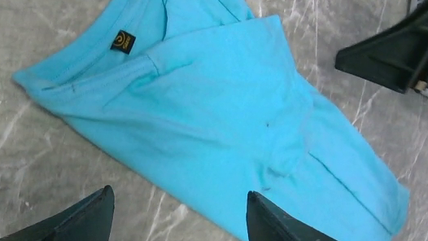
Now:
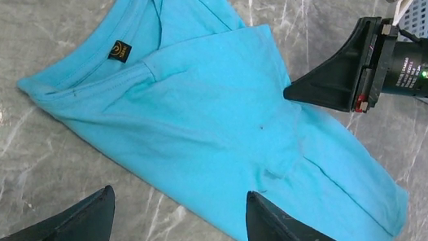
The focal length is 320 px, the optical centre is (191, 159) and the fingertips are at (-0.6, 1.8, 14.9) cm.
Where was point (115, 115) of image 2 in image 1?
[116, 111]
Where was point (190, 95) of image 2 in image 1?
[194, 90]
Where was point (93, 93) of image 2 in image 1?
[93, 87]
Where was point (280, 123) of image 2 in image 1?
[287, 120]
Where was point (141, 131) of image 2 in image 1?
[143, 128]
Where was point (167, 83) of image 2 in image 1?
[170, 77]
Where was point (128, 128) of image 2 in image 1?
[129, 124]
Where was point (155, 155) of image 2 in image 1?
[157, 153]
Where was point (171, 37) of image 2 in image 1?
[176, 27]
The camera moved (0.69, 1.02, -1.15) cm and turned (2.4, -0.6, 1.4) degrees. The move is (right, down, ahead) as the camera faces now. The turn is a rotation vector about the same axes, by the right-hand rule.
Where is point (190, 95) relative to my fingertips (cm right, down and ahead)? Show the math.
Match in image 1: (194, 90)
Lens distortion: small
Without the rotation = (194, 90) rotated by (-2.4, 0.6, -1.4) degrees = (196, 104)
Parallax in y = 104 − 95 = 9 px, too small to triangulate
Depth by eye ≈ 32.1 cm
Right of the camera = (x − centre x) × depth ÷ focal length = (190 − 191) × 32.1 ÷ 320 = -0.1 cm
Down from the camera = (y − centre y) × depth ÷ focal length = (95 − 159) × 32.1 ÷ 320 = -6.4 cm
Offset = (right, down, depth) − fingertips = (-0.1, -6.4, 32.1) − (-0.6, 1.8, 14.9) = (0.5, -8.2, 17.2) cm
Is that point where the fingertips would close? no
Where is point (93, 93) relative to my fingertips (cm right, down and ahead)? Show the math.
Match in image 1: (93, 87)
Lens distortion: small
Without the rotation = (93, 87) rotated by (-2.4, 0.6, -1.4) degrees = (96, 103)
Parallax in y = 103 − 93 = 10 px
Pixels from centre = 103 − 159 = -56 px
Depth = (focal length × move down − pixels from centre × move ahead) ÷ parallax = (320 × 1.02 − (-56) × (-1.15)) ÷ 10 = (326.4 − 64.4) ÷ 10 = 262 ÷ 10 = 26.2 cm
Right of the camera = (x − centre x) × depth ÷ focal length = (93 − 191) × 26.2 ÷ 320 = -8.0 cm
Down from the camera = (y − centre y) × depth ÷ focal length = (93 − 159) × 26.2 ÷ 320 = -5.4 cm
Offset = (right, down, depth) − fingertips = (-8.0, -5.4, 26.2) − (-0.6, 1.8, 14.9) = (-7.4, -7.2, 11.3) cm
Is that point where the fingertips would close? no
